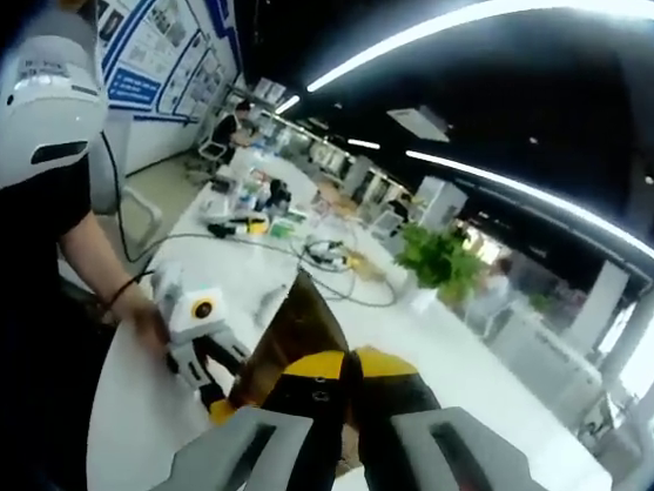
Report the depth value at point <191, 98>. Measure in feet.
10.6 ft.
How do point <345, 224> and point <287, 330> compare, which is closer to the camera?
Point <287, 330>.
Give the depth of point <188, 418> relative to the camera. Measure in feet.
0.7 ft.
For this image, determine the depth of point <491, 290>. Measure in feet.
7.9 ft.
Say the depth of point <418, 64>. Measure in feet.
7.6 ft.
